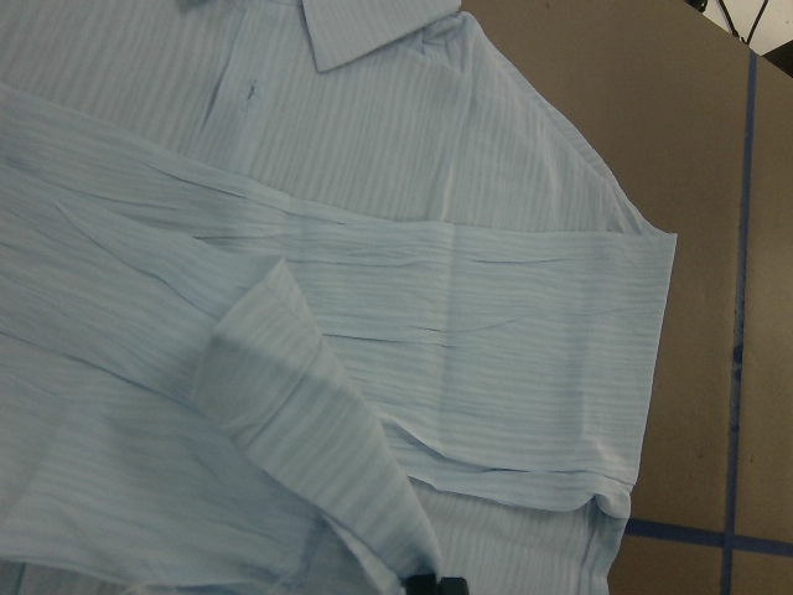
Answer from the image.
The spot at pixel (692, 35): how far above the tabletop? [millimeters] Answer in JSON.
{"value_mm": 0}

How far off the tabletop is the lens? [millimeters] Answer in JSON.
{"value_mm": 261}

